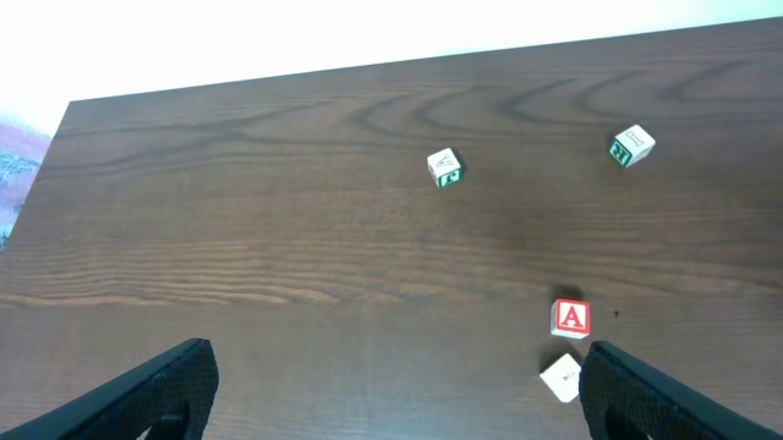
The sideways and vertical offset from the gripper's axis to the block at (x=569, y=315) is 16 centimeters to the right and 17 centimeters down.
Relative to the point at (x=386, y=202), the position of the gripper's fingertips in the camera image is lower.
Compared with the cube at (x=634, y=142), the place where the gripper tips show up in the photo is lower.
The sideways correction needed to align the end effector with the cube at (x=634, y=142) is 26 centimeters to the right.
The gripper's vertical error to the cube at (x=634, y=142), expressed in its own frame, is 4 centimeters down.
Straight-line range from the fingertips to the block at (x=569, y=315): 33 centimeters.
